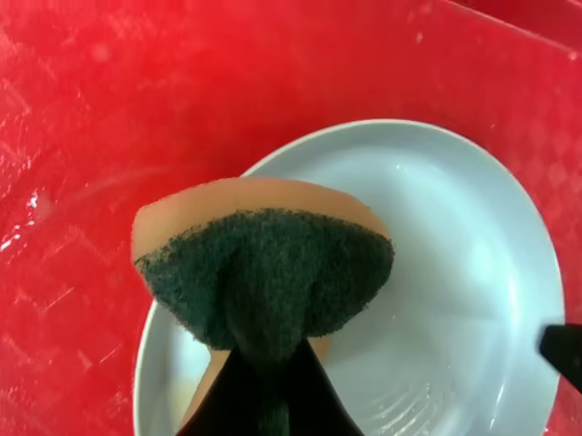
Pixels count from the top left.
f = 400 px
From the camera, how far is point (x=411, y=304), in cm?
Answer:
Around 17.4 cm
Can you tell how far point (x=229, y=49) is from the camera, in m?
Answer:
Around 0.140 m
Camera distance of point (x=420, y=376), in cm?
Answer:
Around 17.8 cm
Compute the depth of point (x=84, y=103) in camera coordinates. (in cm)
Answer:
Around 12.3 cm
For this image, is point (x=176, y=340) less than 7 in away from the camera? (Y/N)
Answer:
Y
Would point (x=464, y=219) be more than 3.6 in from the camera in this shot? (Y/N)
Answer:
Y
